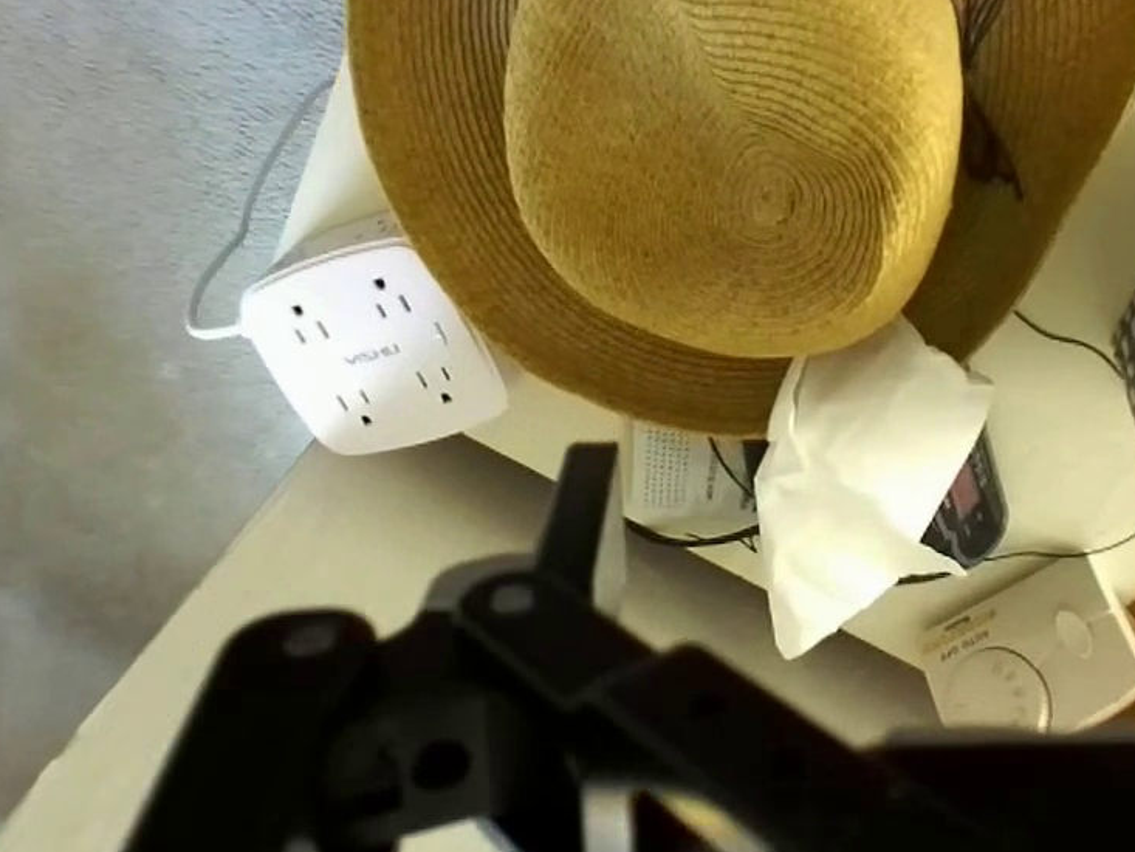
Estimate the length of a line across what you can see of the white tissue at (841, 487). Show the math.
Physical size ≈ 7.5 cm
Endpoints: (757, 473), (937, 505)
Size in the image = √((937 - 757)² + (505 - 473)²) = 183 px
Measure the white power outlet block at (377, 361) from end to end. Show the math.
Physical size ≈ 10.7 cm
Endpoints: (295, 250), (435, 438)
Size in the image = √((435 - 295)² + (438 - 250)²) = 234 px
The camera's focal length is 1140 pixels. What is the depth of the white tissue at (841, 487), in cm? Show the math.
Distance from the camera = focal length · physical size / size in the image = 1140 · 7.5 / 183 = 46.7 cm
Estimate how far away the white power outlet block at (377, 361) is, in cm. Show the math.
Distance from the camera = focal length · physical size / size in the image = 1140 · 10.7 / 234 = 52.1 cm
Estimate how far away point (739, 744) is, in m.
0.087
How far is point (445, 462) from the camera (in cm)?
60.5
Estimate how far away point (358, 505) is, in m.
0.561
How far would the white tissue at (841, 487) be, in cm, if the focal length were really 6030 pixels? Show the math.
Distance from the camera = focal length · physical size / size in the image = 6030 · 7.5 / 183 = 247.1 cm
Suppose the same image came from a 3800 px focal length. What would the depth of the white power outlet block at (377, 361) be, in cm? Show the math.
Distance from the camera = focal length · physical size / size in the image = 3800 · 10.7 / 234 = 173.8 cm
